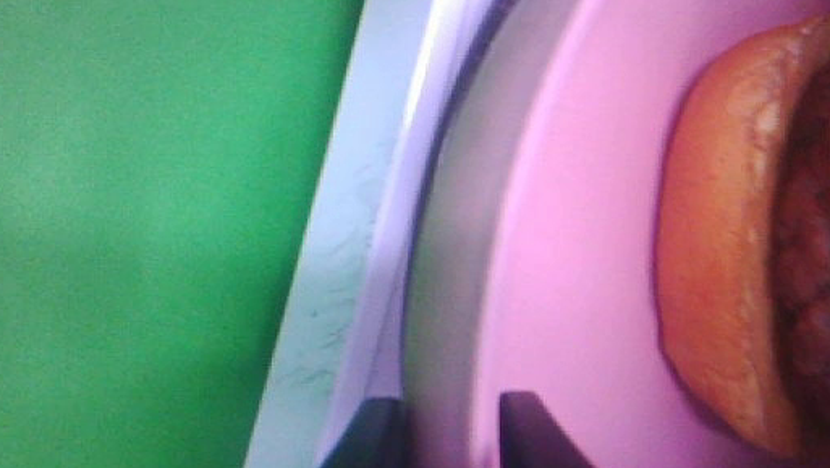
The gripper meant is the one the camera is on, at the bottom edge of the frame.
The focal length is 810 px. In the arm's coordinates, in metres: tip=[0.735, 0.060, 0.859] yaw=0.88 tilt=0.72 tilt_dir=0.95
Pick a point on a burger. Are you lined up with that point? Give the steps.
Burger: pixel (800, 237)
Spot straight below the gripper: (176, 284)
Error right in the picture ≈ 0.093 m
Error up in the picture ≈ 0.016 m
Picture right, in the arm's axes = (cos(yaw), sin(yaw)) = (cos(0.88), sin(0.88)) = (0.637, 0.771)
Picture up, in the arm's axes = (-sin(yaw), cos(yaw)) = (-0.771, 0.637)
Move = error right * picture right + error up * picture up = 0.093 * (0.637, 0.771) + 0.016 * (-0.771, 0.637) = (0.047, 0.082) m
Target = tip + move = (0.735, 0.060) + (0.047, 0.082) = (0.782, 0.142) m
Length of the move = sqrt(0.047^2 + 0.082^2) = 0.095 m
Lined up (within 0.02 m)? 0.095 >= 0.02, so no
